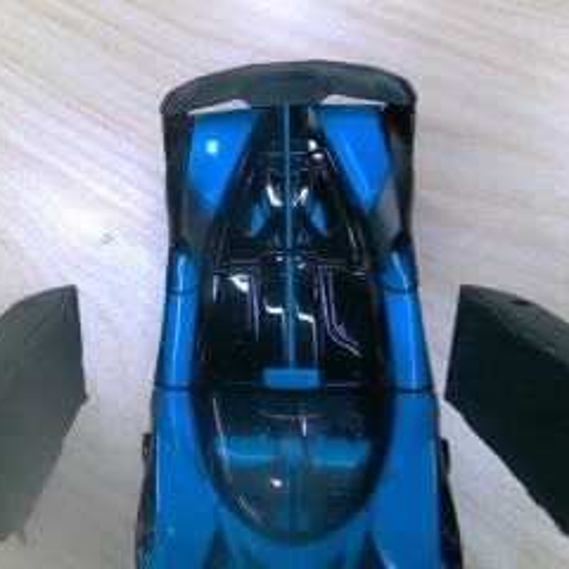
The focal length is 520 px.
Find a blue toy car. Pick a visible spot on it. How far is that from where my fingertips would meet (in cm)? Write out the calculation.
Where the fingertips would meet: at (262, 314), depth ≈ 11.2 cm
Blue toy car: at (295, 449), depth ≈ 11.2 cm
Ahead = object depth - fingertip depth = 11.2 - 11.2 = 0.0 cm
Right of the fingertips ≈ 0.7 cm
Down from the fingertips ≈ 2.9 cm
Total distance = √(ahead² + right² + down²) = √(0.0² + 0.7² + 2.9²) = 3.0 cm
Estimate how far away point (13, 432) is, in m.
0.072
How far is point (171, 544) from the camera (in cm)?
10.8
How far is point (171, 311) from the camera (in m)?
0.127
